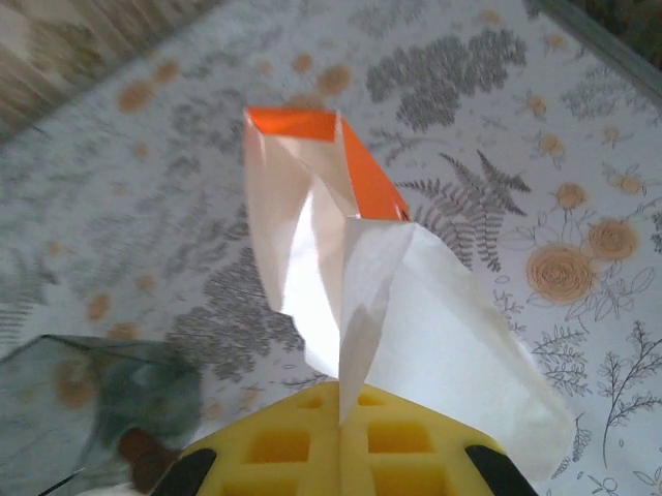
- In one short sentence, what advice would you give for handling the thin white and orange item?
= Grip it gently and move it slowly to avoid tearing it.
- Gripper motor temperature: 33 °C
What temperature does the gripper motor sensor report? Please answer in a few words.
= 33 °C
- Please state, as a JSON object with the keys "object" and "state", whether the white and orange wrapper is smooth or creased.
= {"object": "white and orange wrapper", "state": "creased"}
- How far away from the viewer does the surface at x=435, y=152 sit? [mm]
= 313
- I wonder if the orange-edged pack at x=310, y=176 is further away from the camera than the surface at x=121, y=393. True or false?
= false
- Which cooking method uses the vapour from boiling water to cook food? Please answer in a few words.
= Steaming
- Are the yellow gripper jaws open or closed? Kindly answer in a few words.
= Closed
